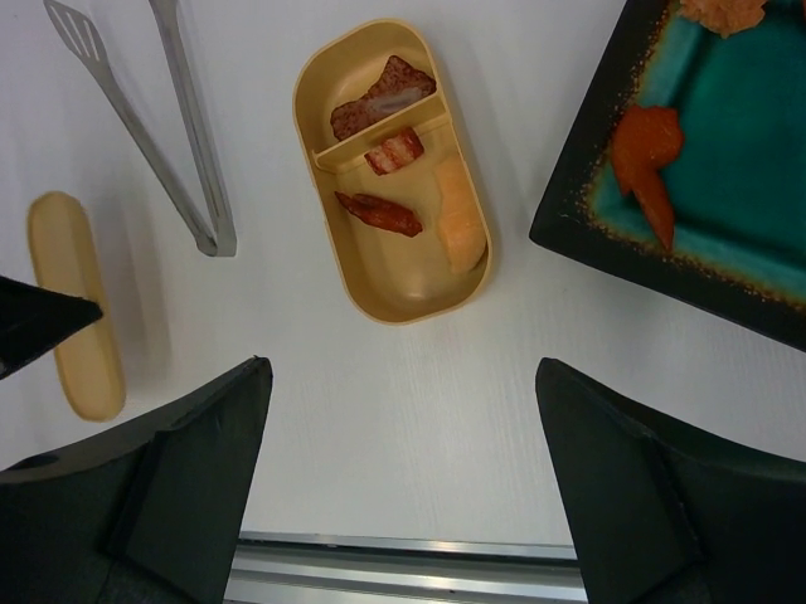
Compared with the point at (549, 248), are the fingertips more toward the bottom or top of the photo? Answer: bottom
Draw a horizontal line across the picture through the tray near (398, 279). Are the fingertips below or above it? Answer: below
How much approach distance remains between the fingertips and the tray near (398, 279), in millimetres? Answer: roughly 160 mm
